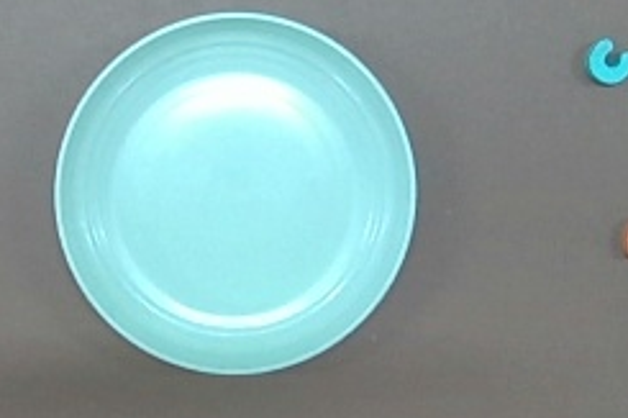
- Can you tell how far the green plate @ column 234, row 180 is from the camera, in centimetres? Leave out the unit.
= 55.7
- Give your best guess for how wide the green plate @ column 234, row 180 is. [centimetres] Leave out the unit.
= 19.5
